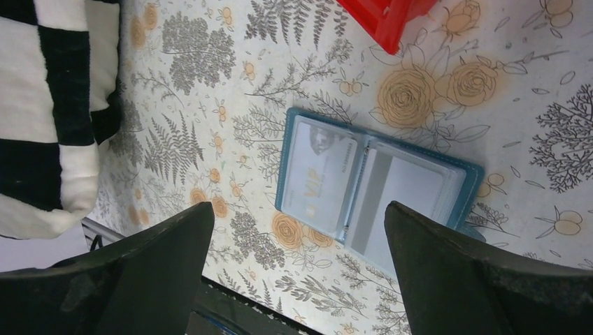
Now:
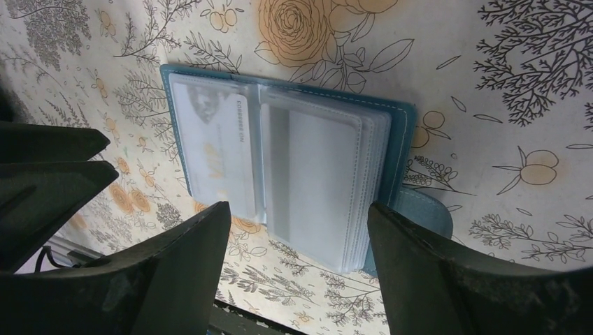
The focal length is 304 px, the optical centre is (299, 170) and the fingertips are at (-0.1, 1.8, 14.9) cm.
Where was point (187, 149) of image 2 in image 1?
[292, 171]
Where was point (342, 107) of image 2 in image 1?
[434, 161]
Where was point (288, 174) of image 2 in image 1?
[378, 202]
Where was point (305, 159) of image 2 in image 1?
[396, 193]
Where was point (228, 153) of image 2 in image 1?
[328, 179]
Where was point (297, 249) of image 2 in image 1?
[366, 264]
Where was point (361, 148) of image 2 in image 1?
[443, 190]
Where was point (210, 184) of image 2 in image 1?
[302, 201]
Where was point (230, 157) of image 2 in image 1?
[329, 182]
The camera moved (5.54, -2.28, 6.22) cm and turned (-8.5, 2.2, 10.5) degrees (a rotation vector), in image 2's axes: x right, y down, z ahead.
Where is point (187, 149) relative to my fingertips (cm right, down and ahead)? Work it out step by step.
Match in image 1: (292, 171)
Lens distortion: small
Without the rotation = (292, 171) rotated by (8.5, -2.2, -10.5) degrees = (276, 128)
Parallax in x = 276 − 187 = 89 px
Pixels from centre = 276 − 299 = -23 px
Depth = (focal length × move right − pixels from centre × move ahead) / parallax = (304 × 5.54 − (-23) × 6.22) / 89 = (1684.16 − (-143.06)) / 89 = 1827.22 / 89 = 20.5 cm
Right of the camera = (x − centre x) × depth / focal length = (187 − 299) × 20.5 / 304 = -7.6 cm
Down from the camera = (y − centre y) × depth / focal length = (149 − 170) × 20.5 / 304 = -1.4 cm
From the fingertips = (right, down, depth) − fingertips = (-7.6, -1.4, 20.5) − (-0.1, 1.8, 14.9) = (-7.5, -3.2, 5.6) cm
Would closing now pinch that exact spot? no
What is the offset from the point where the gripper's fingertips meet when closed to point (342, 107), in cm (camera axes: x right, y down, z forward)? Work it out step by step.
Match in image 1: (434, 161)
Lens distortion: small
Without the rotation = (434, 161) rotated by (8.5, -2.2, -10.5) degrees = (415, 92)
Parallax in x = 415 − 342 = 73 px
Pixels from centre = 415 − 299 = 116 px
Depth = (focal length × move right − pixels from centre × move ahead) / parallax = (304 × 5.54 − 116 × 6.22) / 73 = (1684.16 − 721.52) / 73 = 962.64 / 73 = 13.2 cm
Right of the camera = (x − centre x) × depth / focal length = (342 − 299) × 13.2 / 304 = 1.9 cm
Down from the camera = (y − centre y) × depth / focal length = (107 − 170) × 13.2 / 304 = -2.7 cm
From the fingertips = (right, down, depth) − fingertips = (1.9, -2.7, 13.2) − (-0.1, 1.8, 14.9) = (2.0, -4.5, -1.7) cm
Would closing now pinch that exact spot? no
